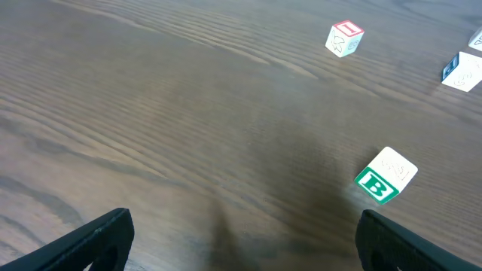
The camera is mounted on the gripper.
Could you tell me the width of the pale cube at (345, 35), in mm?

That'd be about 39 mm.

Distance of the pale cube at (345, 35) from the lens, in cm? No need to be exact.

It's roughly 30 cm from the lens.

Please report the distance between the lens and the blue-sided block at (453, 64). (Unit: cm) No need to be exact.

It's 29 cm away.

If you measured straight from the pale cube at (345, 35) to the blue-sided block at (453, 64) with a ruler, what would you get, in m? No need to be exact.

Estimated: 0.13 m.

